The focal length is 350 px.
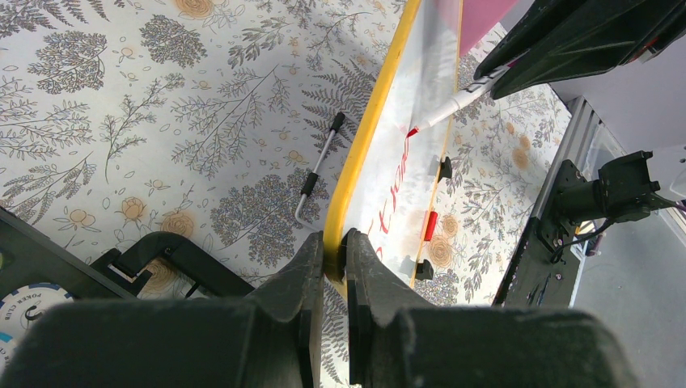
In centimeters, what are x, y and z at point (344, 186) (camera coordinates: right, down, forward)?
(0.0, -0.4, 13.3)

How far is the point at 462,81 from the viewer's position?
1.869ft

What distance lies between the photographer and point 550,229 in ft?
1.829

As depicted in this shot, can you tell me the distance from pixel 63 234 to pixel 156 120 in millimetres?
124

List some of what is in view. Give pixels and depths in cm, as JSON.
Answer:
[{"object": "marker", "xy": [453, 103], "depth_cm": 21.7}, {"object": "small metal hex key", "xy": [309, 184], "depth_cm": 38.2}]

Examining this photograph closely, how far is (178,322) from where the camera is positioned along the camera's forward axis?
3.3 cm

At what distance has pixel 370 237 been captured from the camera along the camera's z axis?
178 millimetres

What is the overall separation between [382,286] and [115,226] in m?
0.288

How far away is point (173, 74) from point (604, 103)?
0.844 m

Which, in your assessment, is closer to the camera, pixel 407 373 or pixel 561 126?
pixel 407 373

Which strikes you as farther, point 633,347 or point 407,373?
point 633,347

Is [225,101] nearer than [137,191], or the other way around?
[137,191]

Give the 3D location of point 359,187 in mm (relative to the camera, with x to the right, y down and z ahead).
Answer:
(6, -4, 141)

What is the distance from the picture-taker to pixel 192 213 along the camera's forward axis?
1.055 feet

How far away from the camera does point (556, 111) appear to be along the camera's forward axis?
693 millimetres

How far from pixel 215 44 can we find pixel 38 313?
294 millimetres

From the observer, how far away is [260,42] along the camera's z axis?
407 millimetres

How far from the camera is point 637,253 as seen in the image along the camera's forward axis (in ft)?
2.257
